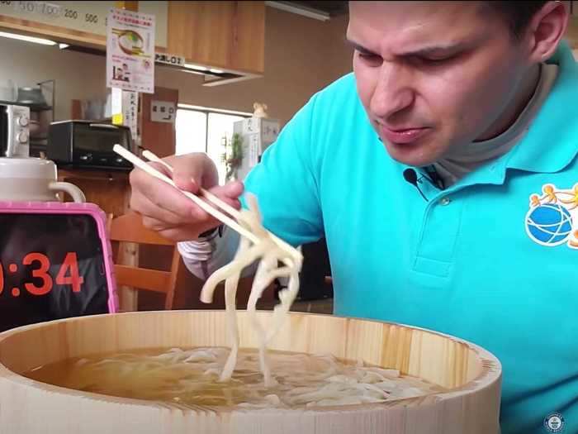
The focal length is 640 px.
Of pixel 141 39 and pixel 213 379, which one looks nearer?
pixel 213 379

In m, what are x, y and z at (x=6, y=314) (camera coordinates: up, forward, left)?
(-0.13, 0.86, 0.38)

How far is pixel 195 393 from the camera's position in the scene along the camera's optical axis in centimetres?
65

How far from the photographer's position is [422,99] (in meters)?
0.69

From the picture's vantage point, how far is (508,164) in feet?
3.05

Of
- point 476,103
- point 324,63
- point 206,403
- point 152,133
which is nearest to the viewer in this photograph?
point 206,403

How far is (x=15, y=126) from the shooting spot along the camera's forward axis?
3.55ft

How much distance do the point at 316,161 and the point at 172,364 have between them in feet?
1.70

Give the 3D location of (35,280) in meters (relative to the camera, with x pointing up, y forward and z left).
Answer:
(-0.09, 0.88, 0.35)

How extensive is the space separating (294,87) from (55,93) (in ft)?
7.92

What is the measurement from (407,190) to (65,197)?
56cm

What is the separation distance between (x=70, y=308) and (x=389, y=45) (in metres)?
0.60

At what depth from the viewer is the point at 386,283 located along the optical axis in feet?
3.41

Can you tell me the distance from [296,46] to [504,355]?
6.15m

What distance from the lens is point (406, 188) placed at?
3.37ft

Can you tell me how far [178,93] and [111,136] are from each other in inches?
82.6

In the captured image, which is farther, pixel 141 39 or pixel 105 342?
pixel 141 39

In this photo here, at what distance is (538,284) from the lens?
36.5 inches

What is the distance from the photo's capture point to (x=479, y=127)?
0.79 metres

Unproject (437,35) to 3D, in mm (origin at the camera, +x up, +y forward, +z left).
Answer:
(152, 534, -124)

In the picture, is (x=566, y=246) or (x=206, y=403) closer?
(x=206, y=403)

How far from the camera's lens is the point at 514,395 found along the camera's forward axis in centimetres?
93

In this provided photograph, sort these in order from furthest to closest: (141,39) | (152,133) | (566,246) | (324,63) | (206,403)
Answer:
1. (324,63)
2. (152,133)
3. (141,39)
4. (566,246)
5. (206,403)
